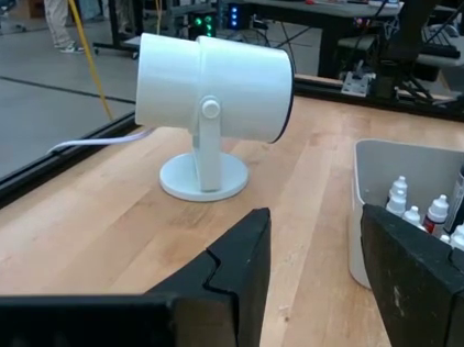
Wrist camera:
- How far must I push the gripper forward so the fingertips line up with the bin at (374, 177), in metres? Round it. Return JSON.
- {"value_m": 0.26}
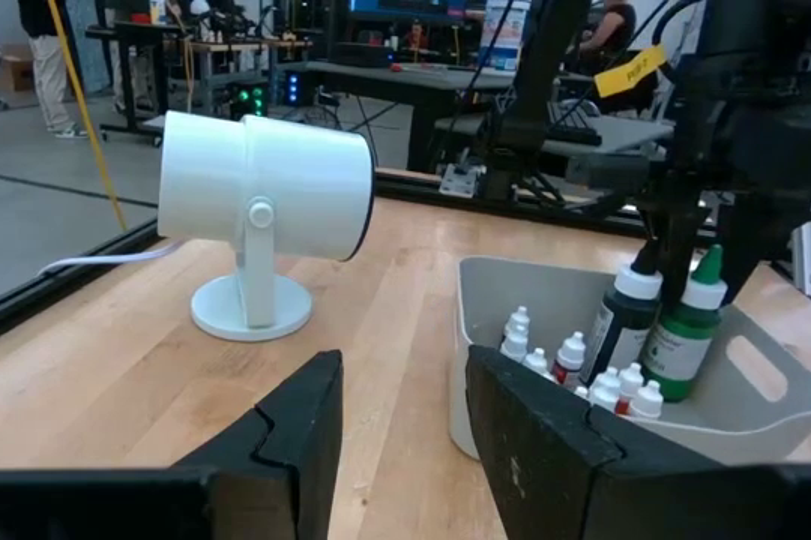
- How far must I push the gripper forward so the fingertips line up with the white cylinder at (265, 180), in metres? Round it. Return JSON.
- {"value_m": 0.24}
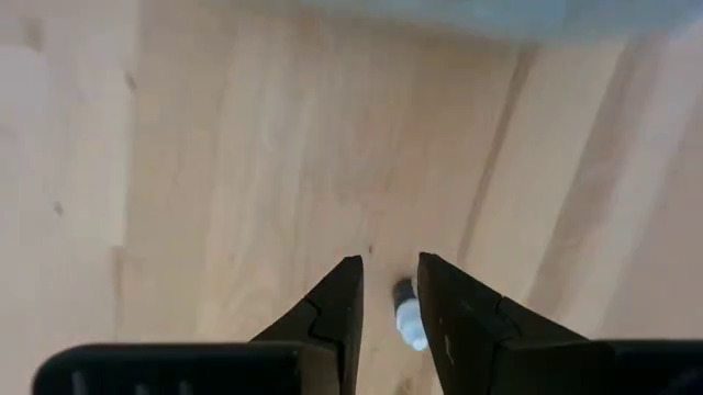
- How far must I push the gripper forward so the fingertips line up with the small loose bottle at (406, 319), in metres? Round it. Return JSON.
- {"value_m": 0.05}
